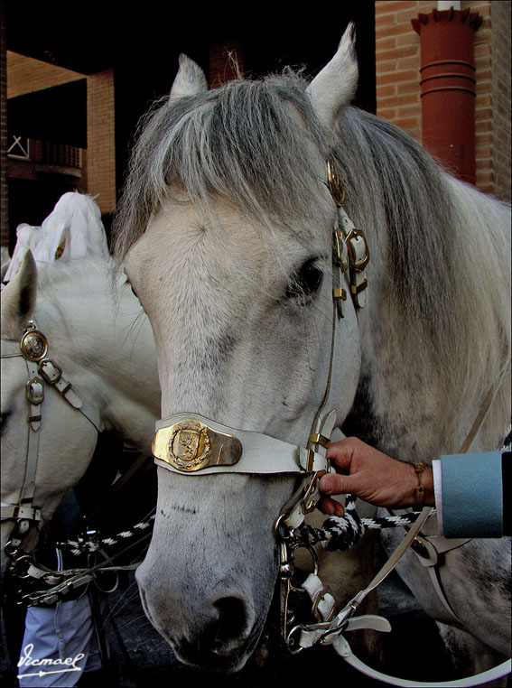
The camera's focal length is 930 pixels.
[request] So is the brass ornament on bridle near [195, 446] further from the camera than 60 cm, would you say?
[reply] Yes
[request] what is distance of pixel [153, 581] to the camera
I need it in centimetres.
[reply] 98.3
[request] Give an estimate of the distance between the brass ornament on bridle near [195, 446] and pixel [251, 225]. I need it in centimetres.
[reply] 25.7
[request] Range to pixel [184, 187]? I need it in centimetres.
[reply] 109.7
